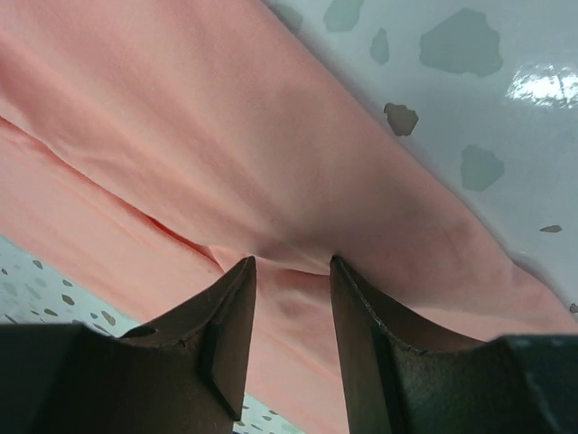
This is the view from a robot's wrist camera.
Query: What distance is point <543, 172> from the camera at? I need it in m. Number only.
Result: 0.099
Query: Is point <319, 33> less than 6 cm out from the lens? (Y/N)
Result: N
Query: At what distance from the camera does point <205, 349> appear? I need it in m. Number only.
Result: 0.070
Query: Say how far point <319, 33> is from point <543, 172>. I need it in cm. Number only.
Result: 7.3
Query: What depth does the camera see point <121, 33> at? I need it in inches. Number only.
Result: 4.4
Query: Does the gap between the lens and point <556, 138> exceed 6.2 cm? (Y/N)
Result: Y
